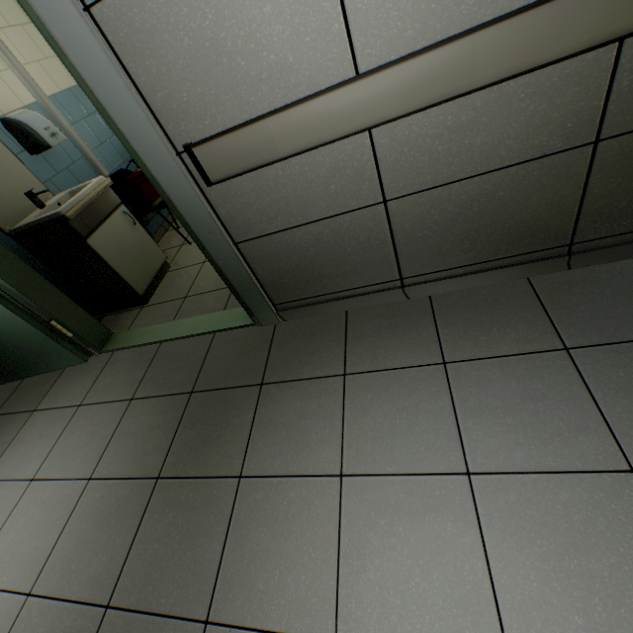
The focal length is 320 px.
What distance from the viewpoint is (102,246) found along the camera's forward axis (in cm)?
260

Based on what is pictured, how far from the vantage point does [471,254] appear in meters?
1.65

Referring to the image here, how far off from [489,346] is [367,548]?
1.01 metres

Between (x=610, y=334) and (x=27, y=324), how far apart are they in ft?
11.4

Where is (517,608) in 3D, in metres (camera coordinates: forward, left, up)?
(0.93, -0.59, -0.86)

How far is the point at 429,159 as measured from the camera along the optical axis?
1323 millimetres

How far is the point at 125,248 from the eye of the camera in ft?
9.21

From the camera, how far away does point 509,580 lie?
976mm

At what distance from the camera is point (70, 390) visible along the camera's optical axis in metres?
2.48

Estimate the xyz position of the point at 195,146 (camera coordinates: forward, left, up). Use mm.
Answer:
(1327, 508, 711)

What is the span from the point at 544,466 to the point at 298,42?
1718 millimetres

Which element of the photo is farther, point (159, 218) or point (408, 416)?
point (159, 218)

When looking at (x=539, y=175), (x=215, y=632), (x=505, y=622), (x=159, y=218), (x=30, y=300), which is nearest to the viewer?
(x=505, y=622)

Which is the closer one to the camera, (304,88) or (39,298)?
(304,88)

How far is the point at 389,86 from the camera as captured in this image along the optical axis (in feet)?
3.66

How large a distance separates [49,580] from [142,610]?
608mm

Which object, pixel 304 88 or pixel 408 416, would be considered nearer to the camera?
pixel 304 88

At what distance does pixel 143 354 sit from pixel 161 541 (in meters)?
1.41

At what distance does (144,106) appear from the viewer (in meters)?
1.27

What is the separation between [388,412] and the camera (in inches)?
57.7

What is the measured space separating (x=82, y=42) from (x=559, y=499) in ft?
7.46

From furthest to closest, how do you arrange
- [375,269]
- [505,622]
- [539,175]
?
[375,269] → [539,175] → [505,622]

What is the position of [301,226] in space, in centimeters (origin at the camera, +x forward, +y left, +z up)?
(161, 8, 46)
